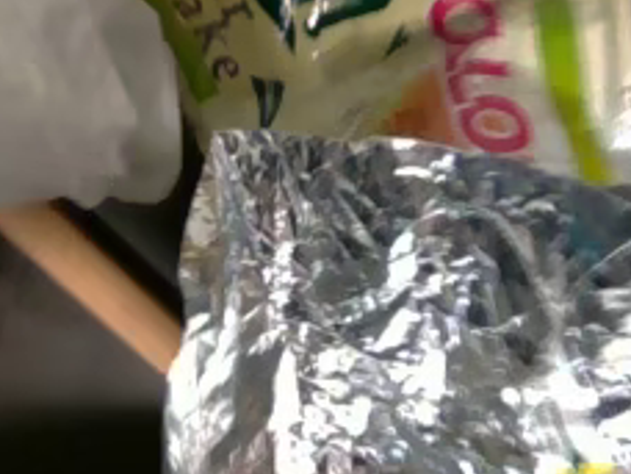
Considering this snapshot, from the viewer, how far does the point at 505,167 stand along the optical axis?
9.9cm

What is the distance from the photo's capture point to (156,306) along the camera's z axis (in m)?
0.120

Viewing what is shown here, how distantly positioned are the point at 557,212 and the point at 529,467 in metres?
0.036

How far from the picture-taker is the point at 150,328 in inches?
4.71

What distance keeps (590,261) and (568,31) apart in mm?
27

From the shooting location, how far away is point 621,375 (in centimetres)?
11.6

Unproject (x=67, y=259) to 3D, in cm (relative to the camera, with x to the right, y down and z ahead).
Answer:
(-3.2, 0.3, 11.4)

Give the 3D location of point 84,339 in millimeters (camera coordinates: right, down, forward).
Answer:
(-32, 14, 124)

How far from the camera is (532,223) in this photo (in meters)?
0.105

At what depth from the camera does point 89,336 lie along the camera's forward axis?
124 millimetres

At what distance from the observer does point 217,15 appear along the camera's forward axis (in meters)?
0.103

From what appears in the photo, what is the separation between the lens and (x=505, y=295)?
0.110m

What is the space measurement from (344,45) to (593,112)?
0.029 meters

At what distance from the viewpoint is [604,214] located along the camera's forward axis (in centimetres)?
10.4

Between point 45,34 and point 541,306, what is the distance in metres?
0.065

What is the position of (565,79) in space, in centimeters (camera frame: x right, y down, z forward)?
(2.7, -1.7, 9.9)

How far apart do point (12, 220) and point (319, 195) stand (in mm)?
39
